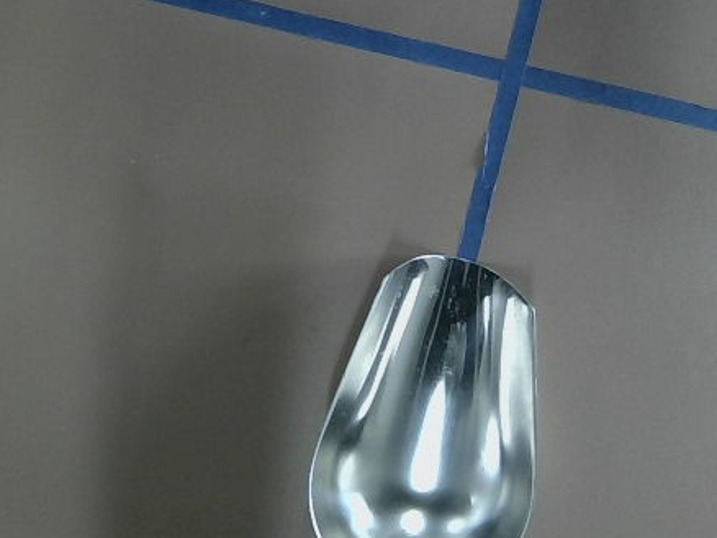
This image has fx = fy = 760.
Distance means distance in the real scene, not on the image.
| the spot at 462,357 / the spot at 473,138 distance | 10.1 centimetres |
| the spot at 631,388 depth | 35.7 centimetres |
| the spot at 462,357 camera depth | 33.9 centimetres |
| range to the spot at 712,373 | 35.5 centimetres |
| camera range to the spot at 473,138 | 34.7 centimetres |
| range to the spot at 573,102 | 34.4 centimetres |
